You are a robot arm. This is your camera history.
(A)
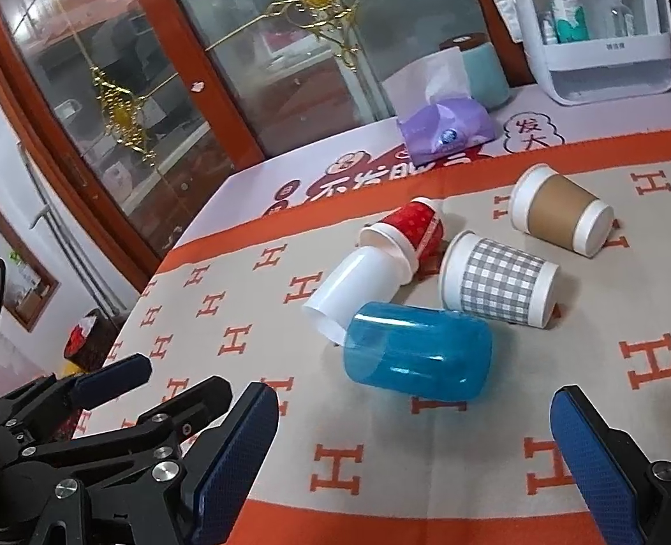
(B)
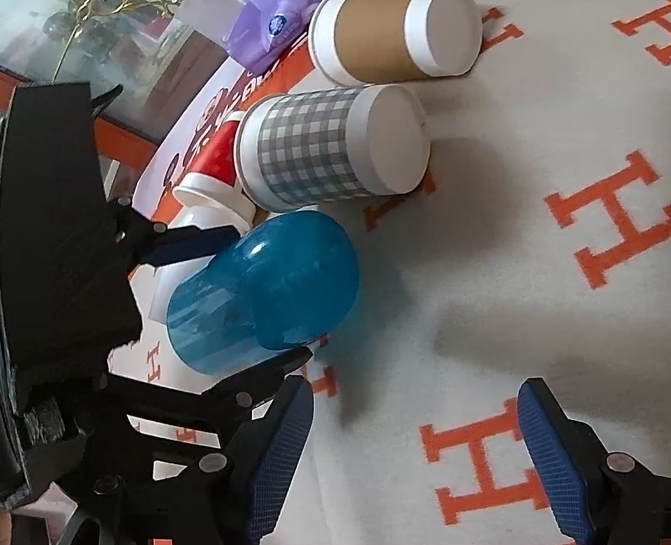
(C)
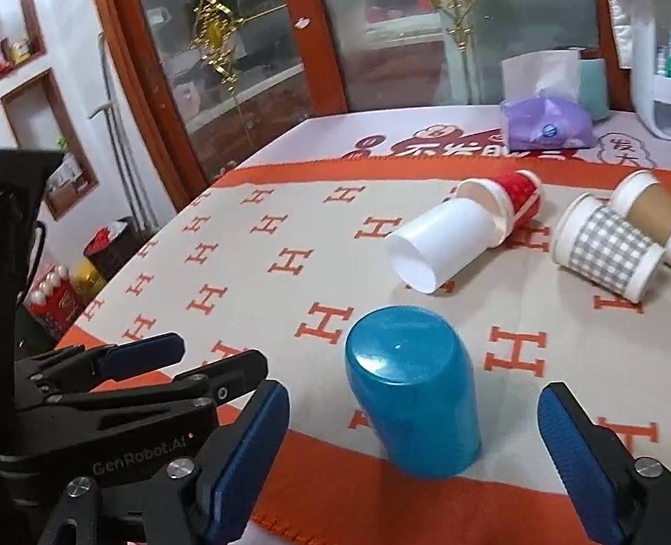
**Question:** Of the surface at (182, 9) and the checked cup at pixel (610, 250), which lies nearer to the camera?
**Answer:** The checked cup at pixel (610, 250).

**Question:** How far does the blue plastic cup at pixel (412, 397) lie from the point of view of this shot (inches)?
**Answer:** 6.9 inches.

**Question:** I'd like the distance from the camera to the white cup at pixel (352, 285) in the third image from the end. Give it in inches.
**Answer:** 14.7 inches.

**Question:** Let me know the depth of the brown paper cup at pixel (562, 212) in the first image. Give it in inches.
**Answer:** 12.1 inches.

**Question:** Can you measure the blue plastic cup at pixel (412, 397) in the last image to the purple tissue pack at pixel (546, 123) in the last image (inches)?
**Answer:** 20.2 inches.

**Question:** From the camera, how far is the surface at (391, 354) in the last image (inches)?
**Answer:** 7.3 inches.

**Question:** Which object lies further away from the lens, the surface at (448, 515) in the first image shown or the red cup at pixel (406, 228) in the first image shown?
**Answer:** The red cup at pixel (406, 228) in the first image shown.

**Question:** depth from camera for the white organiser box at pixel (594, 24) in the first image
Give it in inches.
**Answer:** 17.1 inches.

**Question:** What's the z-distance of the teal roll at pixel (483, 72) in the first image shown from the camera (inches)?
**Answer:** 22.9 inches.

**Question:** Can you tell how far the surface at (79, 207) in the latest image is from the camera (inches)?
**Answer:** 57.9 inches.

